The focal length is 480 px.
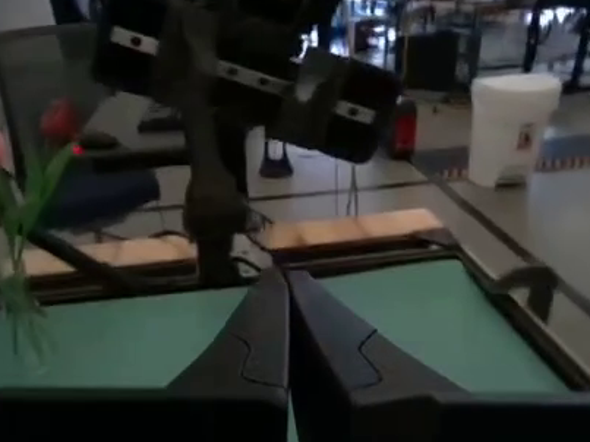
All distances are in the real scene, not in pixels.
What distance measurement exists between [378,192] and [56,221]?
184.0 cm

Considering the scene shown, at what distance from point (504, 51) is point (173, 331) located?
485.6 centimetres

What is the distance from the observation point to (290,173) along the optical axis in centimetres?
314.8

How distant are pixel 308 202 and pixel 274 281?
2689 millimetres

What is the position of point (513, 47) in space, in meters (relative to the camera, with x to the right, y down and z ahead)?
(2.005, -1.616, 4.595)

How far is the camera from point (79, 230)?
1.666 meters

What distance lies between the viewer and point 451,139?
11.722 ft

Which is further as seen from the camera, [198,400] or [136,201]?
[136,201]

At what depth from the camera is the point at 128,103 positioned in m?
1.386

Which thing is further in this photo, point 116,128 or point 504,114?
point 504,114

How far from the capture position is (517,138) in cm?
274.8

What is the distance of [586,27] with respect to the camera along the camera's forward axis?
165.05 inches

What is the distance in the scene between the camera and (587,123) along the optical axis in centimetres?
375.4

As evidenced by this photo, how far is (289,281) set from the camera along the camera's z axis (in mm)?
100

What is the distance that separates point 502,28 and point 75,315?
4.902 metres

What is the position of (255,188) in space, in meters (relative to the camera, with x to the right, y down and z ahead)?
(-0.257, -0.208, 2.976)

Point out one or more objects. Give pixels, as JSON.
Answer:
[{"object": "clear vase", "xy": [21, 315]}]

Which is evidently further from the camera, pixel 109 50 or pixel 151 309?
pixel 151 309
